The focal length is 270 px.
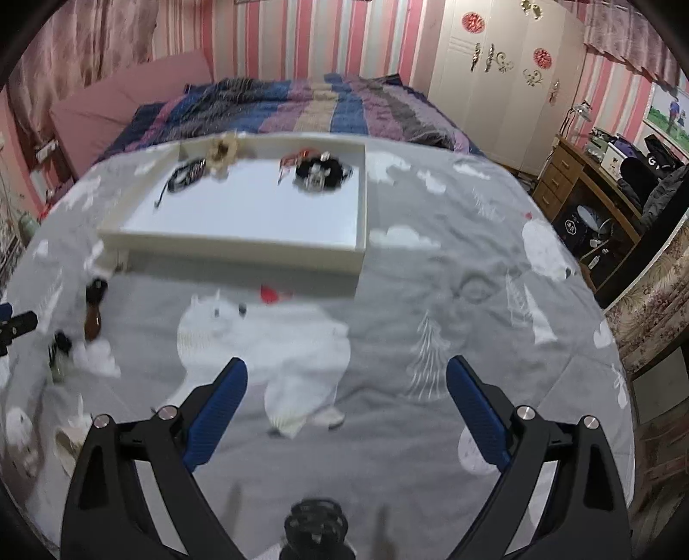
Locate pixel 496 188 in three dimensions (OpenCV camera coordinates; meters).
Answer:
(0.274, -0.172, 0.402)

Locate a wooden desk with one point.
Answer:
[594,206]

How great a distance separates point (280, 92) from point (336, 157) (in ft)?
4.65

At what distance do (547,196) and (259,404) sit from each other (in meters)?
2.52

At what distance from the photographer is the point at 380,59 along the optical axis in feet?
6.45

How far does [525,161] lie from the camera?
2142 mm

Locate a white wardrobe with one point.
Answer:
(495, 77)

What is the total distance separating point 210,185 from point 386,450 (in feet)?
1.24

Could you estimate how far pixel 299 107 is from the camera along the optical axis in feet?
4.01

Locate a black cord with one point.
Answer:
(58, 357)

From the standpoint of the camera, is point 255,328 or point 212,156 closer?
point 255,328

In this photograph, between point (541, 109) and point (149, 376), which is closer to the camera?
point (149, 376)

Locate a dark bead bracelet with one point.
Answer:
[316,525]

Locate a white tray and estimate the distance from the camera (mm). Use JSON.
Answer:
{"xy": [241, 247], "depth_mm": 227}

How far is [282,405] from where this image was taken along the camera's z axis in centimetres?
17.3

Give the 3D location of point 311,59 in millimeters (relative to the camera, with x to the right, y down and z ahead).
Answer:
(-342, -2276, 1962)

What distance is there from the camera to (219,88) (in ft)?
4.47

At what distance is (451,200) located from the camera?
34.8cm

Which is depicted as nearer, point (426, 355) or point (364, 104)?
point (426, 355)

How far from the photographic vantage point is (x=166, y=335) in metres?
0.19

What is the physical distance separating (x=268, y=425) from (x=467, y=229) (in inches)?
12.27

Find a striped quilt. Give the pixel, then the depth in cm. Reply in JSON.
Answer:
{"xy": [310, 107], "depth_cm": 121.0}

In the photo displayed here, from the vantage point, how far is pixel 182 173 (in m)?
0.34
